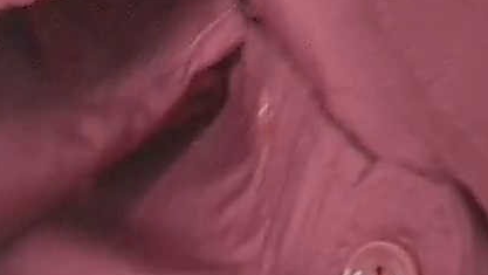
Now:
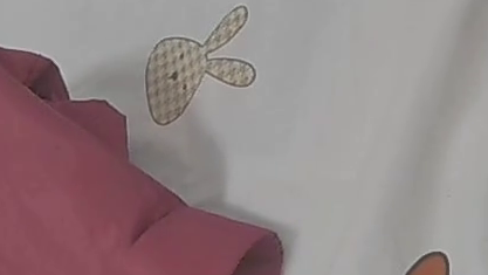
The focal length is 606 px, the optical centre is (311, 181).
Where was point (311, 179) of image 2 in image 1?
out of view
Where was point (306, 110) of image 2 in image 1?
out of view
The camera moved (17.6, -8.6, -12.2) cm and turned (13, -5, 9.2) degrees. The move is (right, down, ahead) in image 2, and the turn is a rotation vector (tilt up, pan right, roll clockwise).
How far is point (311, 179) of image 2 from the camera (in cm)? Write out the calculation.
Same point in image 1: out of view, so can't triangulate
Estimated depth ≈ 30.4 cm
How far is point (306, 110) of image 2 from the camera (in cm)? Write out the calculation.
Same point in image 1: out of view, so can't triangulate
Estimated depth ≈ 31.8 cm
